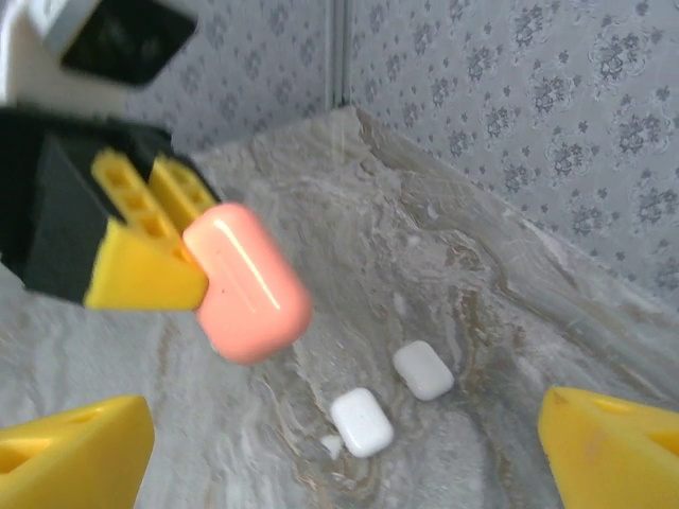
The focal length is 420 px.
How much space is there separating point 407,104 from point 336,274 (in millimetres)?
384

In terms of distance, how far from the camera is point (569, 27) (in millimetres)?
471

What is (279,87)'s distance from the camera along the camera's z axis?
79.3 cm

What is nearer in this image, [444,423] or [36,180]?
[36,180]

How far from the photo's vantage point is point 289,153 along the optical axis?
705 millimetres

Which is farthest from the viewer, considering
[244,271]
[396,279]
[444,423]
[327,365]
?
[396,279]

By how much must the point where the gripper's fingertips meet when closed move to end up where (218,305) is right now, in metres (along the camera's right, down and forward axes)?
(-0.047, -0.016, 0.061)

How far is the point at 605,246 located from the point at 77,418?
61.2 cm

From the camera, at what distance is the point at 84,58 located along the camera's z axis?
0.134m

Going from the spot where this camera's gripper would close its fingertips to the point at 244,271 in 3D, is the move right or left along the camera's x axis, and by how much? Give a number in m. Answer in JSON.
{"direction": "left", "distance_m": 0.036}

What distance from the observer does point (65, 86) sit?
0.462 ft

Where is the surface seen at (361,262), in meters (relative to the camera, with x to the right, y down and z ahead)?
(0.025, 0.011, 0.534)

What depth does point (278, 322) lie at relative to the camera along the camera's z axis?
0.489ft

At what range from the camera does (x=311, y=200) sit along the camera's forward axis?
617 millimetres

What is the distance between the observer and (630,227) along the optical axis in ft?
1.655

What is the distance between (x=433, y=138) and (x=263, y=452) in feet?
1.845

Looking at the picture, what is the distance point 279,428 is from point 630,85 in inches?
20.13

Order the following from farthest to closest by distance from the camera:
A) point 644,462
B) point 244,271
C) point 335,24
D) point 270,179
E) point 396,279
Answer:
1. point 335,24
2. point 270,179
3. point 396,279
4. point 244,271
5. point 644,462

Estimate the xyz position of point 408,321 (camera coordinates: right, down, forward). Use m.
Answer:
(0.076, 0.077, 0.471)

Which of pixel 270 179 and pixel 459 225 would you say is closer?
pixel 459 225

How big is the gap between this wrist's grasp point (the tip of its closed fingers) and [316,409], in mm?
327

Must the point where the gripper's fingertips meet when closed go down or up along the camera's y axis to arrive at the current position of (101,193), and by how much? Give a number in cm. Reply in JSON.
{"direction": "up", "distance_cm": 5.7}

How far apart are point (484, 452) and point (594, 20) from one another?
0.466m

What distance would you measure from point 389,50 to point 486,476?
0.656 metres

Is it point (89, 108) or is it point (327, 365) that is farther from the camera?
point (327, 365)

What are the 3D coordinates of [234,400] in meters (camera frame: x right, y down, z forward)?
(-0.104, 0.143, 0.403)

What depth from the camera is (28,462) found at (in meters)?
0.064
